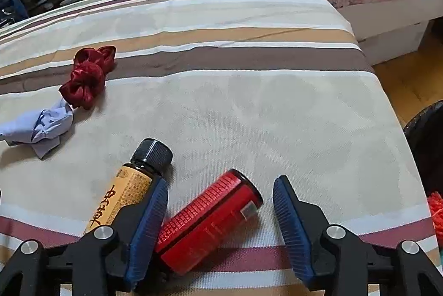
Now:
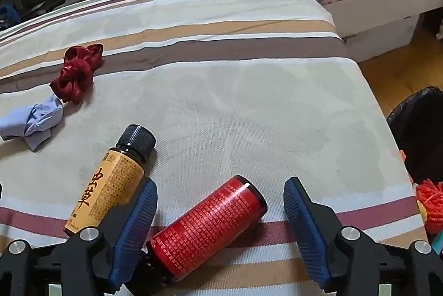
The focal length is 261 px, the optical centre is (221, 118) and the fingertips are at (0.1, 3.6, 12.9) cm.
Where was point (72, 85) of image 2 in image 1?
[82, 90]
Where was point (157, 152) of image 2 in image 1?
[174, 168]
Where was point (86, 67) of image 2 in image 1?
[99, 71]
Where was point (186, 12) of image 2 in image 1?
[202, 14]
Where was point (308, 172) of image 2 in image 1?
[325, 191]
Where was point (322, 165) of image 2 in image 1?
[342, 185]
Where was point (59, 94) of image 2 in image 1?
[69, 99]
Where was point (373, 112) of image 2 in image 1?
[393, 130]
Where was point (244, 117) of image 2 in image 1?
[265, 131]
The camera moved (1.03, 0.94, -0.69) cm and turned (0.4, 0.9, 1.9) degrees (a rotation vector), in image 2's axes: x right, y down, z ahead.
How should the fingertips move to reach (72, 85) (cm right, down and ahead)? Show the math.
In image 1: (82, 90)
Lens distortion: too large to triangulate
Estimated depth ≈ 17.6 cm
Right of the camera ≈ -11.5 cm
Down from the camera ≈ -2.5 cm
From the fingertips = (right, down, depth) - fingertips = (-11.5, -2.5, 17.6) - (0.1, 3.6, 12.9) = (-11.6, -6.1, 4.7) cm
Between the fingers? no
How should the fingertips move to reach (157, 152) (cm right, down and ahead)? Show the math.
In image 1: (174, 168)
Lens distortion: small
Corrected for the turn = (174, 168) rotated by (-0.4, -0.9, -1.9) degrees = (171, 172)
Disparity in y = 172 - 152 = 20 px
Pixels from centre = 172 - 118 = 54 px
Depth = (focal length * move down - pixels from centre * move ahead) / disparity = (261 * 0.94 - 54 * (-0.69)) / 20 = (245.34 - (-37.26)) / 20 = 282.6 / 20 = 14.1 cm
Right of the camera = (x - centre x) * depth / focal length = (157 - 221) * 14.1 / 261 = -3.5 cm
Down from the camera = (y - centre y) * depth / focal length = (152 - 118) * 14.1 / 261 = 1.8 cm
From the fingertips = (right, down, depth) - fingertips = (-3.5, 1.8, 14.1) - (0.1, 3.6, 12.9) = (-3.6, -1.8, 1.2) cm
Between the fingers? no
